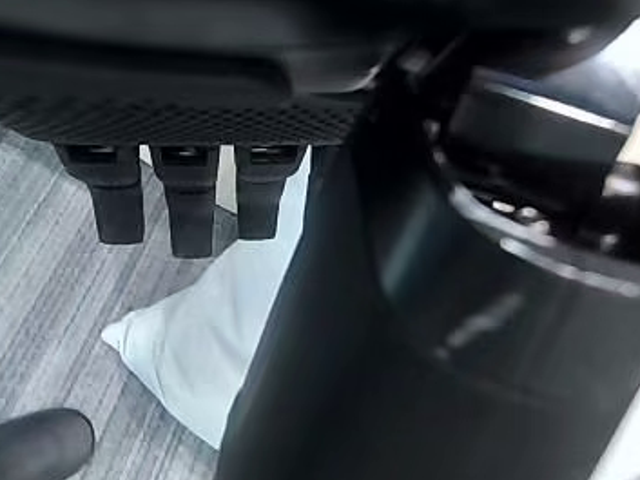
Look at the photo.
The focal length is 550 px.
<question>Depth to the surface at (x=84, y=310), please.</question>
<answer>About 56.2 centimeters.</answer>
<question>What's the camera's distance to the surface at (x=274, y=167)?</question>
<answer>About 12.0 centimeters.</answer>
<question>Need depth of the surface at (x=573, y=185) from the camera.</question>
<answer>About 6.4 centimeters.</answer>
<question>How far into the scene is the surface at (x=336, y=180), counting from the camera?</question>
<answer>About 7.4 centimeters.</answer>
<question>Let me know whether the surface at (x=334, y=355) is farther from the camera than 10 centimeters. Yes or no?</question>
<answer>No.</answer>
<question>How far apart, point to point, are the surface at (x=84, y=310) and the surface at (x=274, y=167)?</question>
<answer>About 51.1 centimeters.</answer>
